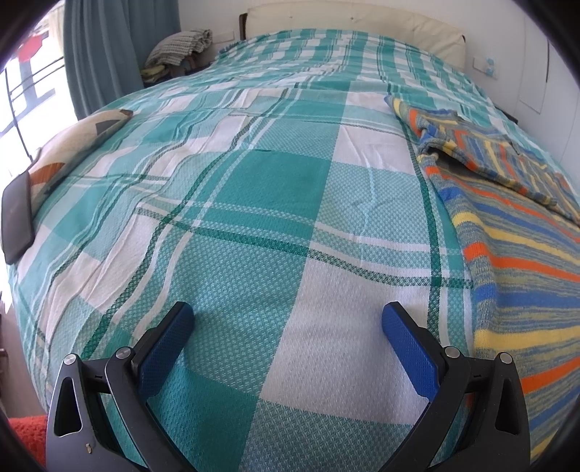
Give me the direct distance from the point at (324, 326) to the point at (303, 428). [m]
Around 0.045 metres.
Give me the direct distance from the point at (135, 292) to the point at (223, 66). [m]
Around 1.529 metres.
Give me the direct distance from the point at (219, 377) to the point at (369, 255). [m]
Around 0.093 metres.
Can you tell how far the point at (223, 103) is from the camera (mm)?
The depth is 293 millimetres.
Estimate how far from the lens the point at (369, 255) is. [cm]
11.2 centimetres.
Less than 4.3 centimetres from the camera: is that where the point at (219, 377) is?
no
